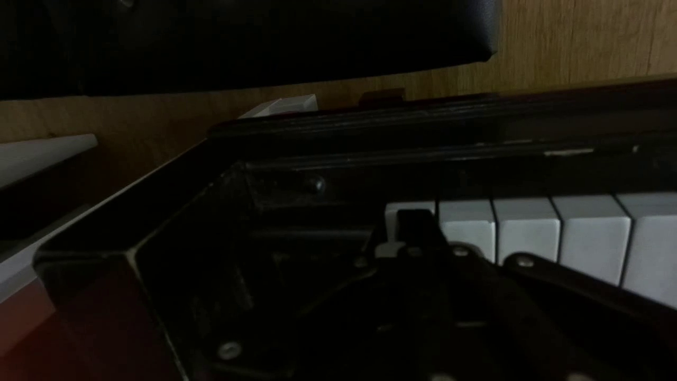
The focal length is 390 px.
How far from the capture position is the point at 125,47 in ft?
1.476

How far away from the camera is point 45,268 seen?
0.428 feet

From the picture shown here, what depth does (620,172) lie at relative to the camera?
0.153 m

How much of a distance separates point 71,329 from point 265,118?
0.146 m

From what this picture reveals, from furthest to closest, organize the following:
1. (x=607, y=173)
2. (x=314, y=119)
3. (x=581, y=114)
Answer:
(x=314, y=119) → (x=581, y=114) → (x=607, y=173)

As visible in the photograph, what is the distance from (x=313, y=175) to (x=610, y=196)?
124 millimetres

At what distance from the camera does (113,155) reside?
1.105m

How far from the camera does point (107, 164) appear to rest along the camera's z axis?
1.122 metres

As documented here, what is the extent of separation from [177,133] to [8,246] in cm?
50.0

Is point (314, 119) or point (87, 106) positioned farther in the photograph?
point (87, 106)

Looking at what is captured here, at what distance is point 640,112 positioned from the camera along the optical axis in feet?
0.548

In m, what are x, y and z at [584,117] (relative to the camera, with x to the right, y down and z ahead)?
(0.107, -0.033, 0.172)

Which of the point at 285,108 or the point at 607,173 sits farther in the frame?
the point at 285,108

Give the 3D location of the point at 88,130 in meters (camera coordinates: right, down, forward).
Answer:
(-0.707, -0.171, 1.085)

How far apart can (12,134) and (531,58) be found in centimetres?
139.8

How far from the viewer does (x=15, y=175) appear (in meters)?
0.862

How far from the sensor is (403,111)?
0.683ft

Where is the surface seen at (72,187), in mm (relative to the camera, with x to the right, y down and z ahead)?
(-820, -16, 1183)

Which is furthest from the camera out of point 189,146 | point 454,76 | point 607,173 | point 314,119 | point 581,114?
point 189,146

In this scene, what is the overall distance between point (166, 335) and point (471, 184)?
0.132m

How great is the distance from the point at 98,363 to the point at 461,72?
2.717 ft

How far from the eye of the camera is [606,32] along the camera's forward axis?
29.37 inches

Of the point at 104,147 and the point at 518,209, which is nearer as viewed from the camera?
the point at 518,209
